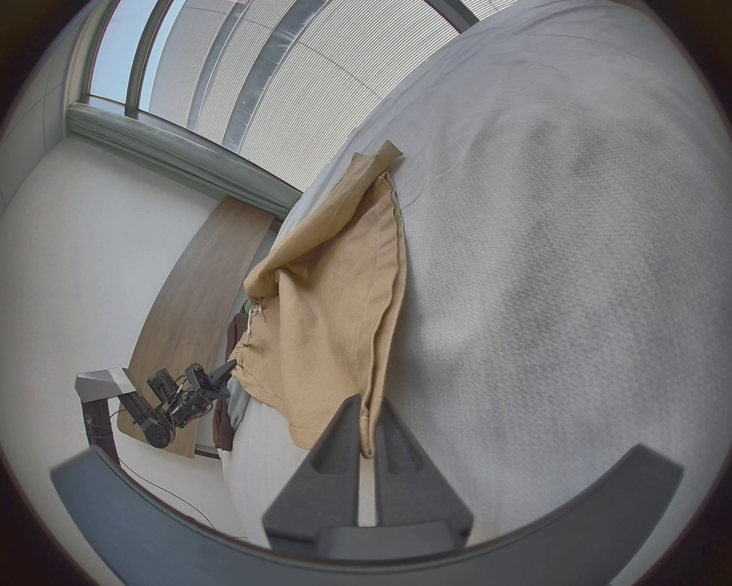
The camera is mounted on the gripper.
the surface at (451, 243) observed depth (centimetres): 10
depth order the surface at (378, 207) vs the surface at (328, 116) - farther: surface at (328, 116)
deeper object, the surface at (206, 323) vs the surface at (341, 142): surface at (341, 142)
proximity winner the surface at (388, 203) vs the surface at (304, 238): surface at (388, 203)
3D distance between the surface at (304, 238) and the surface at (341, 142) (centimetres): 110
